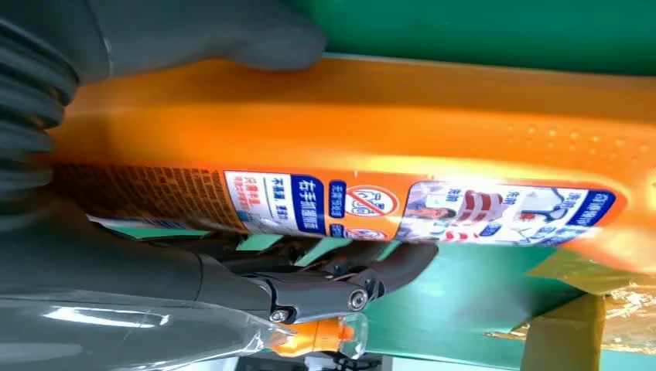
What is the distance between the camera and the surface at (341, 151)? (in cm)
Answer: 9.9 cm
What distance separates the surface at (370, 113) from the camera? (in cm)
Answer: 9.5 cm
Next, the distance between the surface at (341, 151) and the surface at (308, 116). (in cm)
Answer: 1.4 cm
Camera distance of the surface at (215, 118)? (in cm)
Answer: 9.9 cm
